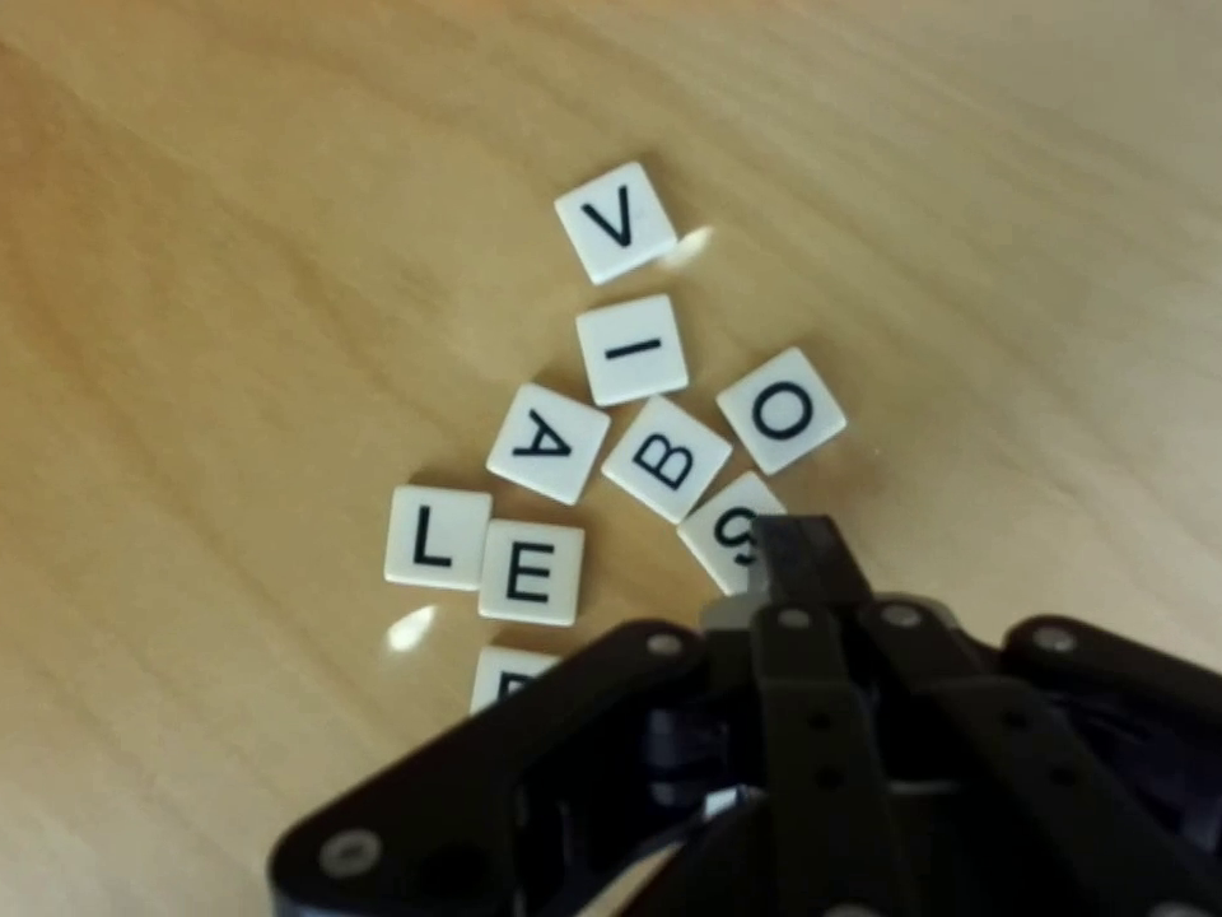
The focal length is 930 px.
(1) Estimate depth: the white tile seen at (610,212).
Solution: 7.1 in.
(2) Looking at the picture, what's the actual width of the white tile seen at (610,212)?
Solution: 0.7 in.
